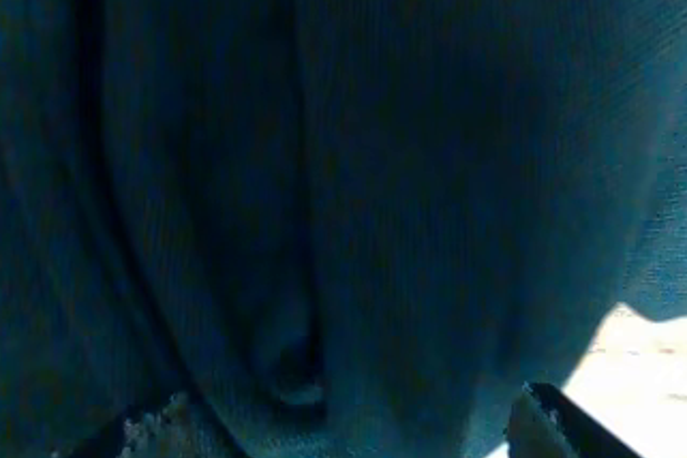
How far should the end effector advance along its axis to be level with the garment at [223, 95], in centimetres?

3 centimetres

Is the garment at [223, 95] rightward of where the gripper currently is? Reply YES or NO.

NO

